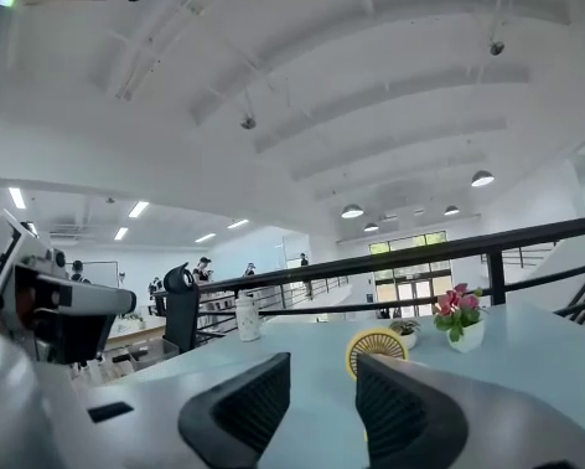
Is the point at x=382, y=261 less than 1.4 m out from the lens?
yes
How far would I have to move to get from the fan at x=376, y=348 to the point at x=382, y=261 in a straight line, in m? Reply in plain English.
Somewhere around 0.62 m.
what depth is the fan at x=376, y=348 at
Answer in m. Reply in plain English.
0.18 m or so.
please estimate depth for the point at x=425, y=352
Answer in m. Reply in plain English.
Estimated at 0.31 m.
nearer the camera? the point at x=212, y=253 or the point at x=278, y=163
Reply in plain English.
The point at x=278, y=163 is closest.
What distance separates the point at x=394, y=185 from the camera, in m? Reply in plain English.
It's roughly 5.34 m from the lens.
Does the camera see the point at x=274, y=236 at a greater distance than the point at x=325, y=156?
yes
